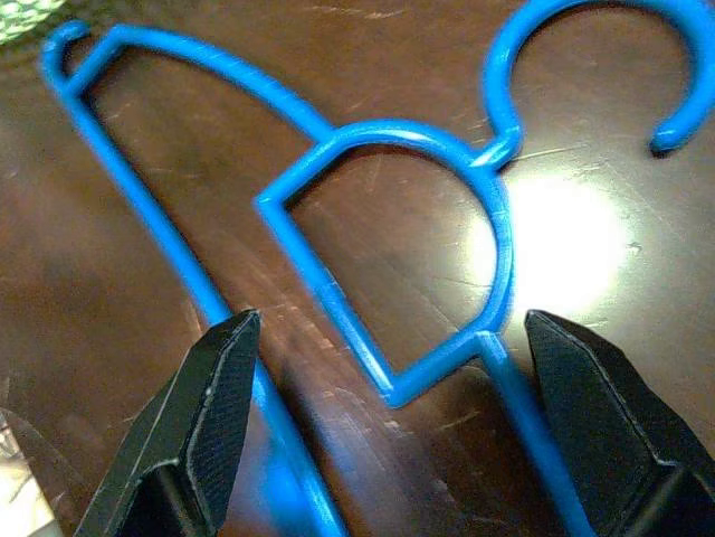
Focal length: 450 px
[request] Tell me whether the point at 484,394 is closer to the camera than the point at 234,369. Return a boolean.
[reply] False
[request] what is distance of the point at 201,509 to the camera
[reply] 2.7 inches.
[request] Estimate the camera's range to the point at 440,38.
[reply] 5.4 inches.
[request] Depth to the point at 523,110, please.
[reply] 4.9 inches.
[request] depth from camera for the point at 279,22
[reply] 6.2 inches.
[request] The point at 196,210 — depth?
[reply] 6.0 inches.
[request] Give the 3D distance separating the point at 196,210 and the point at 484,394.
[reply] 4.2 inches.
